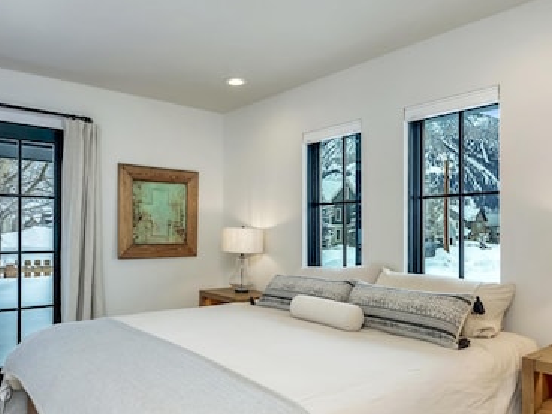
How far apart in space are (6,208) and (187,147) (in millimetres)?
1780

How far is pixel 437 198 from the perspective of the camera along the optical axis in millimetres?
3173

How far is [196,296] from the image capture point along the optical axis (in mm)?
4686

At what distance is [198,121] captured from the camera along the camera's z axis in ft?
15.7

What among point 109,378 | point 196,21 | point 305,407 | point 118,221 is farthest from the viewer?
point 118,221

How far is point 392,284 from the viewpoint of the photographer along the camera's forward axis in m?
2.95

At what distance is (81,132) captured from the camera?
151 inches

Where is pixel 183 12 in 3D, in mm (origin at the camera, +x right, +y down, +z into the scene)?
(-548, -1130, 2732)

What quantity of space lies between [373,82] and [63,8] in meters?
2.11

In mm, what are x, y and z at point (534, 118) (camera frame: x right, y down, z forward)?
(1433, -483, 2668)

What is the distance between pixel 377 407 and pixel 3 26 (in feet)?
9.92

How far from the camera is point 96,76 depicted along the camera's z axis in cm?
381

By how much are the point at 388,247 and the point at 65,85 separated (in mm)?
2987

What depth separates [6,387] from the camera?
257 cm

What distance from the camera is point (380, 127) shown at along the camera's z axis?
3.41m

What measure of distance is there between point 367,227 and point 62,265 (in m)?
2.51

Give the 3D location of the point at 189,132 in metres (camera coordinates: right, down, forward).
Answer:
(-0.89, -0.75, 4.70)

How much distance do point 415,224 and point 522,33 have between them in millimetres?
1294

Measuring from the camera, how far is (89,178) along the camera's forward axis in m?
3.86

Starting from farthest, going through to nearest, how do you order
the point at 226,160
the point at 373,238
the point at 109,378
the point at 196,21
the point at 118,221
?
the point at 226,160 > the point at 118,221 > the point at 373,238 > the point at 196,21 > the point at 109,378

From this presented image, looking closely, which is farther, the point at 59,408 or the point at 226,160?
the point at 226,160

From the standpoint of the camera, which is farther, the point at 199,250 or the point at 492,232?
the point at 199,250

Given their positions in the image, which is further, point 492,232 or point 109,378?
point 492,232
